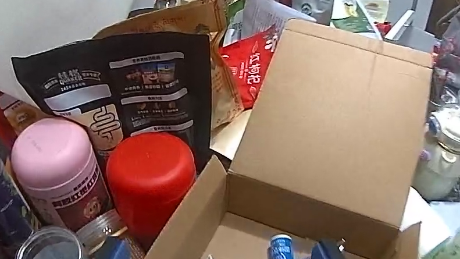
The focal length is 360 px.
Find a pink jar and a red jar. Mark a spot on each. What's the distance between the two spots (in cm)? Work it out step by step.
Pink jar: at (59, 176), depth ≈ 38.5 cm
Red jar: at (152, 180), depth ≈ 36.8 cm
Gap across the image ≈ 11.5 cm
Depth gap = 38.5 - 36.8 = 1.7 cm
Straight-line distance = sqrt(gap across the image^2 + depth gap^2) = sqrt(11.5^2 + 1.7^2) = 11.6 cm
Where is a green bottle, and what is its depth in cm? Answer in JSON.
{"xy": [457, 256], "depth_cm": 33.3}
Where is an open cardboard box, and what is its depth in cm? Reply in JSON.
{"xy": [183, 239], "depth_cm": 38.3}
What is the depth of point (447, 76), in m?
0.646
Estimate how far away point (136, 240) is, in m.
0.404
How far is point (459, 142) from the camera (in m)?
0.436
